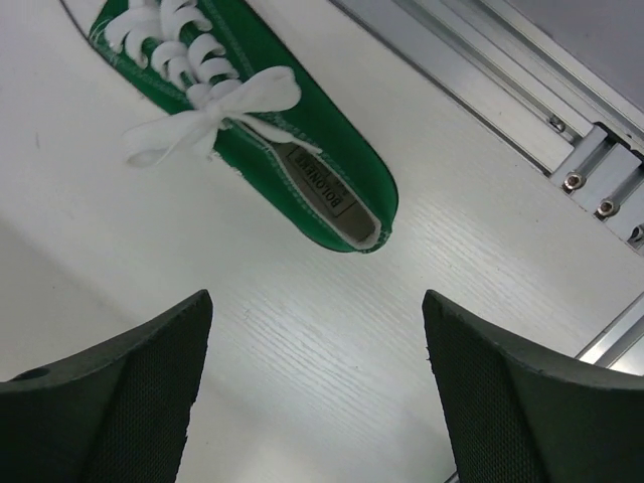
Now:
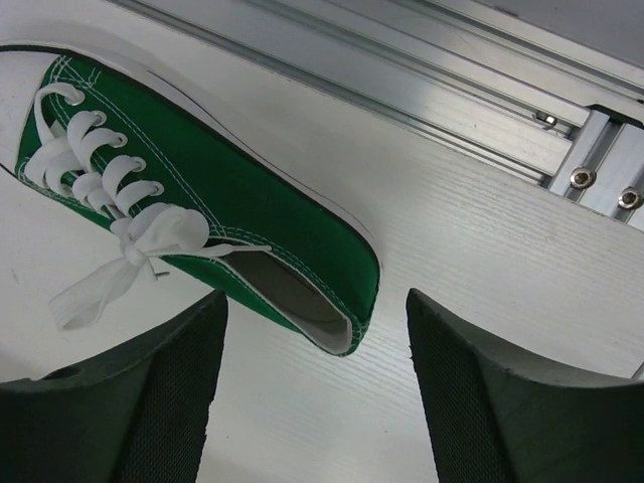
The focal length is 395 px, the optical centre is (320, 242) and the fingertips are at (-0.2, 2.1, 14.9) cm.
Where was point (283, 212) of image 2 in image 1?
[333, 130]
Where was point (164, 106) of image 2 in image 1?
[250, 14]
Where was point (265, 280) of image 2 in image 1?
[306, 181]
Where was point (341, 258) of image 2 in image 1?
[375, 180]
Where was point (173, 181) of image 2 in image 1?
[248, 72]
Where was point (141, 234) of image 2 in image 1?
[223, 97]
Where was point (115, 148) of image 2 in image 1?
[200, 30]
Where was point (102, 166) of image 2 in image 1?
[188, 39]
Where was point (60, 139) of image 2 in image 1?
[150, 8]
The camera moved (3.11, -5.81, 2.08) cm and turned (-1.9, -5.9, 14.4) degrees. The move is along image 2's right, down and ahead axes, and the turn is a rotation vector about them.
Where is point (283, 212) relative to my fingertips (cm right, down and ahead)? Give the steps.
In image 1: (333, 130)
Lens distortion: small
Without the rotation = (333, 130) rotated by (1.9, 5.9, -14.4) degrees = (343, 110)
Shift in y = 110 - 212 = -102 px
Pixels from centre = 110 - 242 = -132 px
Depth = (focal length * move down - pixels from centre * move ahead) / shift = (395 * (-5.81) - (-132) * 2.08) / (-102) = (-2294.95 - (-274.56)) / (-102) = -2020.39 / (-102) = 19.8 cm
Right of the camera = (x - centre x) * depth / focal length = (283 - 320) * 19.8 / 395 = -1.9 cm
Down from the camera = (y - centre y) * depth / focal length = (212 - 242) * 19.8 / 395 = -1.5 cm
Offset = (right, down, depth) - fingertips = (-1.9, -1.5, 19.8) - (-0.2, 2.1, 14.9) = (-1.7, -3.6, 4.9) cm
If I closed now, would that point be between the fingertips? no
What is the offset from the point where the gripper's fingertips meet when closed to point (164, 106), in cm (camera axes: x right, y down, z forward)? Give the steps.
In image 1: (250, 14)
Lens distortion: small
Without the rotation = (250, 14) rotated by (1.9, 5.9, -14.4) degrees = (234, 21)
Shift in y = 21 - 106 = -85 px
Pixels from centre = 21 - 242 = -221 px
Depth = (focal length * move down - pixels from centre * move ahead) / shift = (395 * (-5.81) - (-221) * 2.08) / (-85) = (-2294.95 - (-459.68)) / (-85) = -1835.27 / (-85) = 21.6 cm
Right of the camera = (x - centre x) * depth / focal length = (164 - 320) * 21.6 / 395 = -8.5 cm
Down from the camera = (y - centre y) * depth / focal length = (106 - 242) * 21.6 / 395 = -7.4 cm
Offset = (right, down, depth) - fingertips = (-8.5, -7.4, 21.6) - (-0.2, 2.1, 14.9) = (-8.3, -9.5, 6.7) cm
If I closed now, would that point be between the fingertips? no
